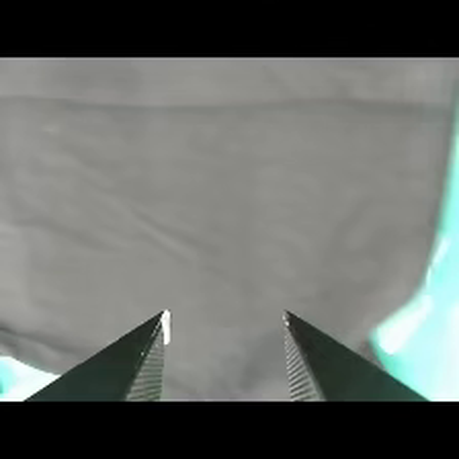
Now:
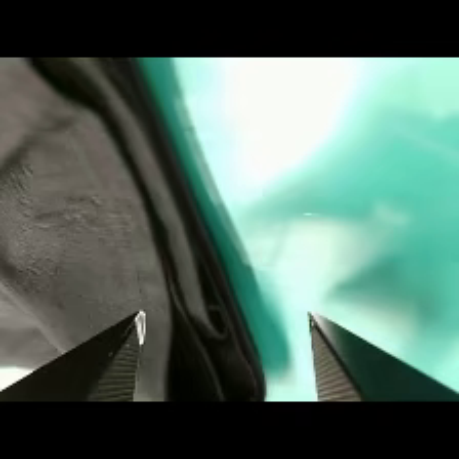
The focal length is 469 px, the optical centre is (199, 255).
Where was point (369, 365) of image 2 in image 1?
on the gripper
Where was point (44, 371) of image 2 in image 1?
on the gripper
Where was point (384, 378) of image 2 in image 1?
on the gripper
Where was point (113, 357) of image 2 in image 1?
on the gripper
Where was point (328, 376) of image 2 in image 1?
on the gripper
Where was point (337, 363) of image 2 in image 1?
on the gripper
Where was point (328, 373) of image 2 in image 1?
on the gripper
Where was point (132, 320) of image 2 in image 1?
on the gripper
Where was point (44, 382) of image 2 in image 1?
on the gripper
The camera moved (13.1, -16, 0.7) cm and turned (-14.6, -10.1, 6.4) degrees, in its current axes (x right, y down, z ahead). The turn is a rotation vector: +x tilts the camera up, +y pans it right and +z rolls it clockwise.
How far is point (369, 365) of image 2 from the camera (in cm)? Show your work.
Match in image 1: it moves with the camera, so can't triangulate
Depth by eye ~ 12.6 cm
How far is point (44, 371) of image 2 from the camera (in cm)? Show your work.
Match in image 1: it moves with the camera, so can't triangulate
Depth by eye ~ 11.5 cm
